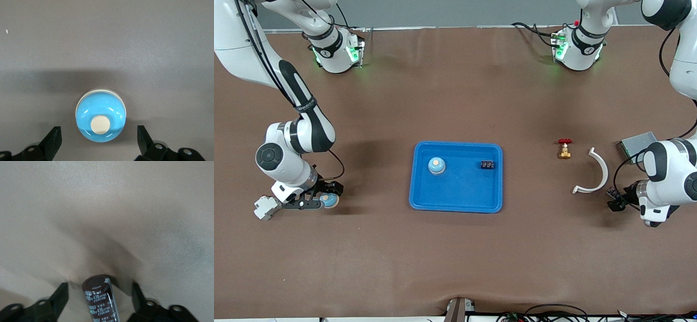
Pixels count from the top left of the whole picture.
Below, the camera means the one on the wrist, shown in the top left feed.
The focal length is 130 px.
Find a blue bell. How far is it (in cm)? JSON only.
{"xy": [101, 115], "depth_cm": 13.5}
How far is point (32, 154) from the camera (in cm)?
9.8
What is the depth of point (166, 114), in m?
0.17
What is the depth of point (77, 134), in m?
0.17
